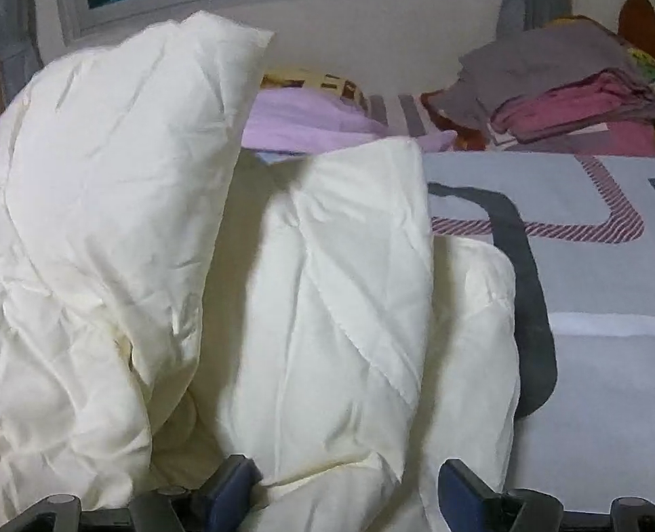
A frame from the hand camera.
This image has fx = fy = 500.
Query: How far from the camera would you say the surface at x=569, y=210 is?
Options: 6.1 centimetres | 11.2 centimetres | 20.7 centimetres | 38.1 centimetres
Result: 38.1 centimetres
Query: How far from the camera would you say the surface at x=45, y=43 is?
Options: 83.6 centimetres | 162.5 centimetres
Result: 162.5 centimetres
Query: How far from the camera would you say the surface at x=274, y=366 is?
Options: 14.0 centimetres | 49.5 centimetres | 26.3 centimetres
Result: 14.0 centimetres
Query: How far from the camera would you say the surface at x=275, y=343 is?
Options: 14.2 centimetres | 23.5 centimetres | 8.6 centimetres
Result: 14.2 centimetres
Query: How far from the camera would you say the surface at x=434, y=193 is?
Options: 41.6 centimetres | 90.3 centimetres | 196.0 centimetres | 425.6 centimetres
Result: 41.6 centimetres
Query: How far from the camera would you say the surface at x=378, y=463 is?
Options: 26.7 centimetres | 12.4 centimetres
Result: 12.4 centimetres
